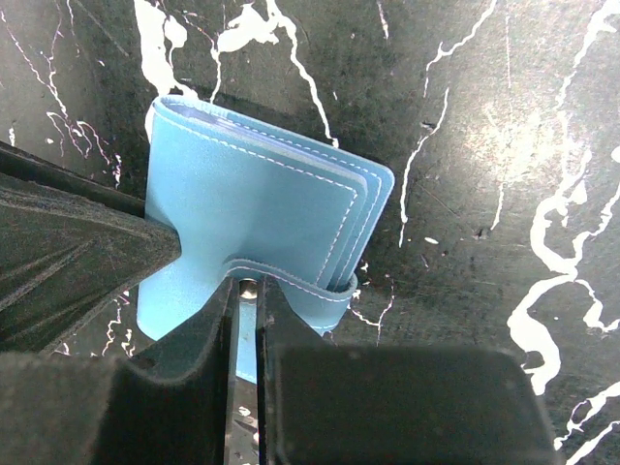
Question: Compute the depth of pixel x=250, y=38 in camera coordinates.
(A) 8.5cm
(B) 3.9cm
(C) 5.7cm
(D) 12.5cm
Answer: (D)

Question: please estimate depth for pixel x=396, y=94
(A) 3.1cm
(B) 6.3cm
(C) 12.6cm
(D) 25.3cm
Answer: (C)

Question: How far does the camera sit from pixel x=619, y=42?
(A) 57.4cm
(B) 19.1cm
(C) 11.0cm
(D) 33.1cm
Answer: (C)

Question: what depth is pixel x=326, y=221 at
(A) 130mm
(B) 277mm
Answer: (A)

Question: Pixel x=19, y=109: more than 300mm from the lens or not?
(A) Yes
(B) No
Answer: (B)

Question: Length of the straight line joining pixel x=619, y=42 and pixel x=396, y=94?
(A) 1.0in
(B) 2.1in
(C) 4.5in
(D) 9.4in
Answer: (B)

